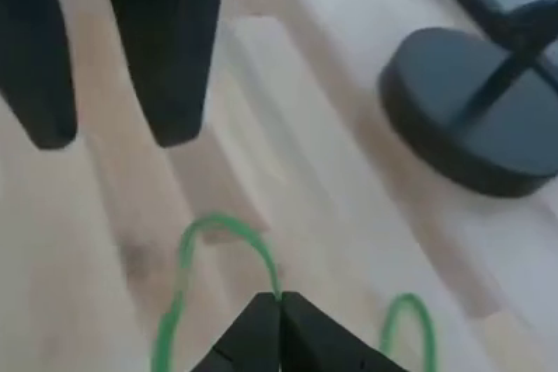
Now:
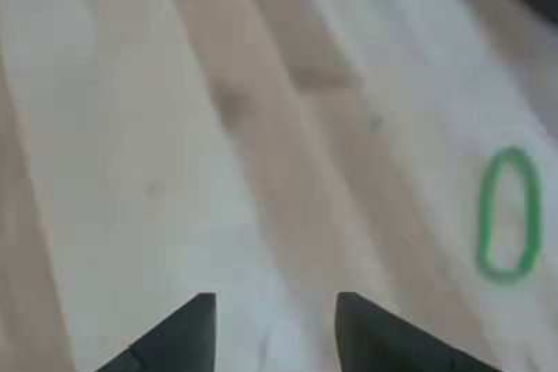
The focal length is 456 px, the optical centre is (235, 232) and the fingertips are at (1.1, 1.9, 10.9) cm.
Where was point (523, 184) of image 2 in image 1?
[420, 328]
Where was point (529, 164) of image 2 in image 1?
[424, 310]
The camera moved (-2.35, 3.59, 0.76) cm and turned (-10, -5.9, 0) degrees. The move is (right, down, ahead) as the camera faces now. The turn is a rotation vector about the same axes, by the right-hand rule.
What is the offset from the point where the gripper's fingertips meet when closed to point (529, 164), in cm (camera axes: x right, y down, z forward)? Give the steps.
In image 1: (424, 310)
Lens distortion: small
Without the rotation = (424, 310) rotated by (10, 5.9, 0) degrees = (478, 231)
Parallax in y = 231 − 164 = 67 px
Pixels from centre = 231 − 232 = -1 px
Depth = (focal length × move down − pixels from centre × move ahead) ÷ parallax = (456 × 3.59 − (-1) × 0.76) ÷ 67 = (1637.04 − (-0.76)) ÷ 67 = 1637.8 ÷ 67 = 24.4 cm
Right of the camera ≈ 15.9 cm
Down from the camera ≈ -3.7 cm
From the fingertips = (right, down, depth) − fingertips = (15.9, -3.7, 24.4) − (1.1, 1.9, 10.9) = (14.8, -5.6, 13.5) cm
Would closing now pinch that exact spot? no
